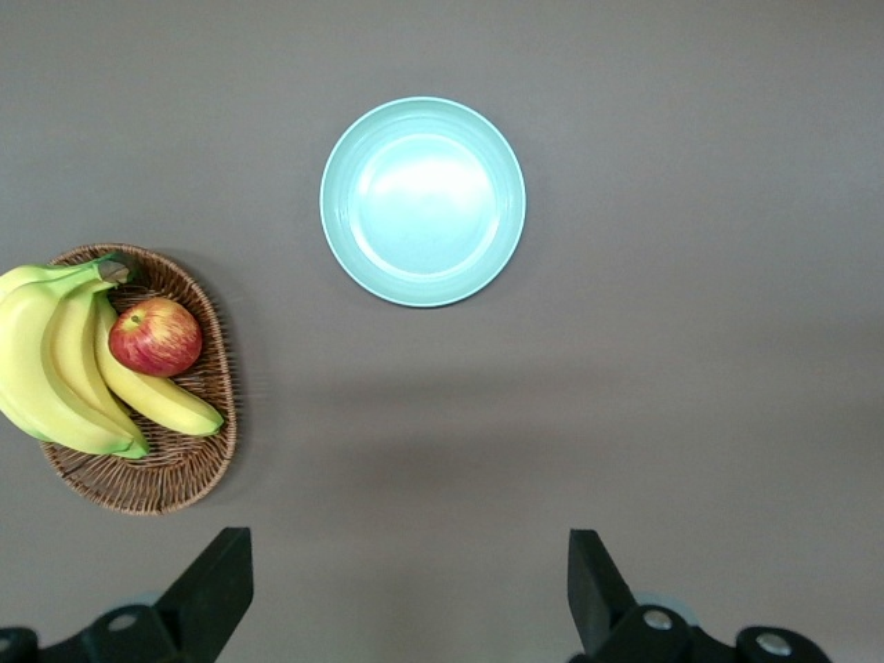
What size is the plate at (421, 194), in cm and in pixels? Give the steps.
Actual span ≈ 19.9 cm
Edges: (423, 97), (423, 305)
Span in pixels = 305 − 97 = 208 px
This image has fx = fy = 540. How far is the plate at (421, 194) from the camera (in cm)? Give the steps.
Depth = focal length × actual span ÷ span in pixels = 540 × 19.9 ÷ 208 = 51.7 cm
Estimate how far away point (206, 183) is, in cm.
53.5
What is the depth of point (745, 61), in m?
0.518
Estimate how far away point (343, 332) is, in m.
0.558
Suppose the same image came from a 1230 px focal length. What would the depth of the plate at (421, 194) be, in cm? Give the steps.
Depth = focal length × actual span ÷ span in pixels = 1230 × 19.9 ÷ 208 = 117.7 cm
